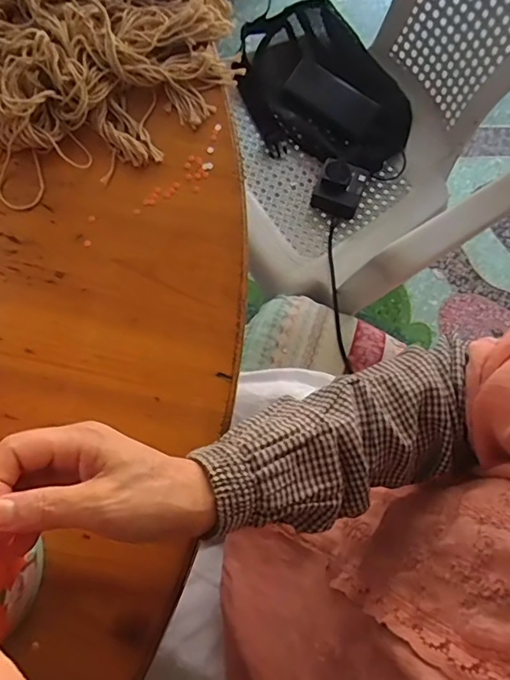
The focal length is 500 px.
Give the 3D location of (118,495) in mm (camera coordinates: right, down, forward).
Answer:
(-70, 79, 255)

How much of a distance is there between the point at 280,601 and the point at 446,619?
0.214 metres

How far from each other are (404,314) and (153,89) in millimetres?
875

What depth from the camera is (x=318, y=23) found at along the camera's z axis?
79.5 centimetres

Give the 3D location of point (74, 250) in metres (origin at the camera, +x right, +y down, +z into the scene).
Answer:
(-0.142, -0.071, 0.396)

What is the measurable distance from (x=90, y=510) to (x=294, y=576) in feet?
0.946

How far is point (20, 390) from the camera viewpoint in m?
0.374

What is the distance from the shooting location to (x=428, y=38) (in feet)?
2.508

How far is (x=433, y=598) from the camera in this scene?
307 millimetres

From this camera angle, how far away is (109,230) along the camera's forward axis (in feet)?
1.306

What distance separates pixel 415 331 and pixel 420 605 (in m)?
0.908

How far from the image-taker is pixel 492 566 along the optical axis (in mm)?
275

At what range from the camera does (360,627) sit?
14.25 inches

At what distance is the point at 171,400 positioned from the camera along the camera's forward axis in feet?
1.223

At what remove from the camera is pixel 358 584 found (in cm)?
38.7

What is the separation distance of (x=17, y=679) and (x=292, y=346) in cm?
50.2

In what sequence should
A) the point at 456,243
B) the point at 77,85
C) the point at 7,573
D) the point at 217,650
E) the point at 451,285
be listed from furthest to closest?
the point at 451,285, the point at 456,243, the point at 217,650, the point at 77,85, the point at 7,573

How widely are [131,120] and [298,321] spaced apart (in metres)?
0.343

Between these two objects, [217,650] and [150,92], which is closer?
[150,92]

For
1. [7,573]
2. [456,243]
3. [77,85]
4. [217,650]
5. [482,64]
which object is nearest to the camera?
[7,573]

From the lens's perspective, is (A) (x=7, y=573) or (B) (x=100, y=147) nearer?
(A) (x=7, y=573)

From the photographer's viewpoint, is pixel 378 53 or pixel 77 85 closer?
pixel 77 85

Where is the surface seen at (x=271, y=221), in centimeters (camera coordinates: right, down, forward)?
(2.5, -18.4, 77.5)
